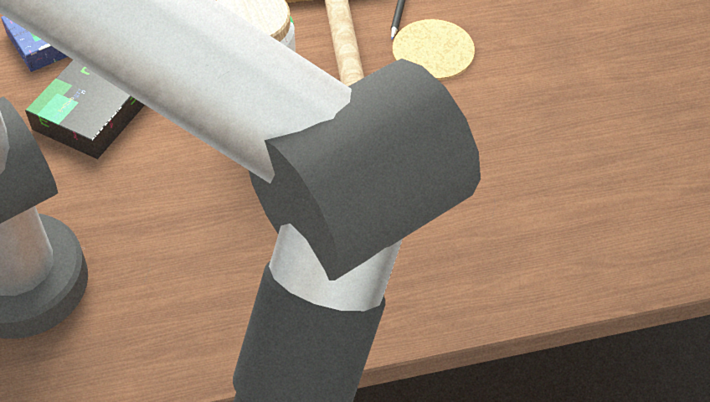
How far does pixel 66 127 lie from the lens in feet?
3.39

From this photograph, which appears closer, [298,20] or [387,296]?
[387,296]

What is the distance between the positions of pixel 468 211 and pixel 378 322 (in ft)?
1.39

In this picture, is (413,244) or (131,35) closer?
(131,35)

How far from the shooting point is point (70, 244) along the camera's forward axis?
3.104 feet

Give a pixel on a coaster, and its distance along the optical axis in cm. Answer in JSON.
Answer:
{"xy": [435, 47], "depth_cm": 113.6}

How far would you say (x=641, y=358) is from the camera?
1841 mm

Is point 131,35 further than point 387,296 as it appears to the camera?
No

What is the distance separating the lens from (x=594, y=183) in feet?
3.39

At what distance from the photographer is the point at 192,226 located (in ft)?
3.28

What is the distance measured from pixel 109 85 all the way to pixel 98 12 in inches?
21.45

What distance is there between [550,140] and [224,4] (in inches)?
13.62

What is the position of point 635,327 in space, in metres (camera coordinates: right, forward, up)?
(0.252, 0.966, -0.114)

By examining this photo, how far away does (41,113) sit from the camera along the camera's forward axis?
1.04m

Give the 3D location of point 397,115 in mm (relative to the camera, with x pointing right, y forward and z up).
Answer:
(22, 553, 44)

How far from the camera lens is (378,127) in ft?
1.80

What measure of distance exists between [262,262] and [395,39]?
30.8 cm

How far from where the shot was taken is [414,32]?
3.770ft
